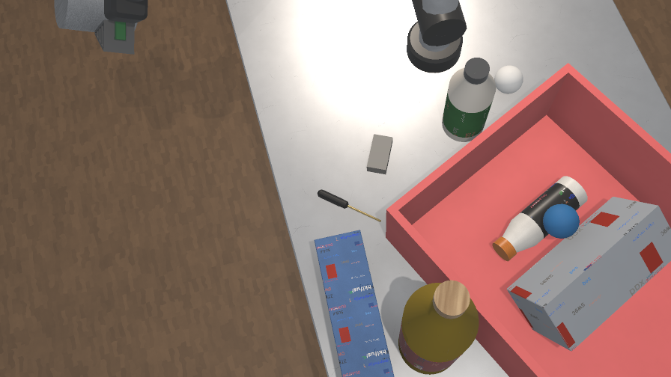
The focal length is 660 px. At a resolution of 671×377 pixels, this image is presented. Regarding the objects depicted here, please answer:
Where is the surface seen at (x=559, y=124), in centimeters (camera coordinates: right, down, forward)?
(31.3, -8.9, 91.9)

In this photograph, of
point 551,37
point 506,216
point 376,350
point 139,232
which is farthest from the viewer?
point 139,232

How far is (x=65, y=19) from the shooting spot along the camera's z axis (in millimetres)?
710

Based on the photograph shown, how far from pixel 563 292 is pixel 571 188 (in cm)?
16.2

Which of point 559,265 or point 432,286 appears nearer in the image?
point 432,286

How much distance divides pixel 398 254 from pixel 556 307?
217 mm

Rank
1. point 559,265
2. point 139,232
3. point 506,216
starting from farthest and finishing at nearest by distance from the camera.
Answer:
point 139,232
point 506,216
point 559,265

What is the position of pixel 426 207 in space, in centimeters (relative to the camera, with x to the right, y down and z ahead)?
(12.0, 2.5, 86.7)

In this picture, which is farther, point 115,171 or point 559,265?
point 115,171

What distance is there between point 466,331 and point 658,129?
19.04 inches

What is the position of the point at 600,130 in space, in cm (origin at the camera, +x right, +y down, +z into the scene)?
(34.0, -7.5, 84.8)

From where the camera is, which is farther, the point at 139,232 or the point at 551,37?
the point at 139,232

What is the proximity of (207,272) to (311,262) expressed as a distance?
738mm

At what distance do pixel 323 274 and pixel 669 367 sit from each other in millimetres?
440

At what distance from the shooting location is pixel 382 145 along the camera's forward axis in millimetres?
917

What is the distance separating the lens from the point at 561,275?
2.521 feet

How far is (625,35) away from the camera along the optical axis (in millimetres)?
972

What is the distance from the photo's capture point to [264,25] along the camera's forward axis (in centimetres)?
102.0

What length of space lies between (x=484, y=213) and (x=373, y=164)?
6.47 inches

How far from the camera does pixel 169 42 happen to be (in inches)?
70.68

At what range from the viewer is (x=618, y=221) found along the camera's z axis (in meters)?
0.79

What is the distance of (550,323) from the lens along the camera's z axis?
75.7 centimetres

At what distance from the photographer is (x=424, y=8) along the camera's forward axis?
2.850ft
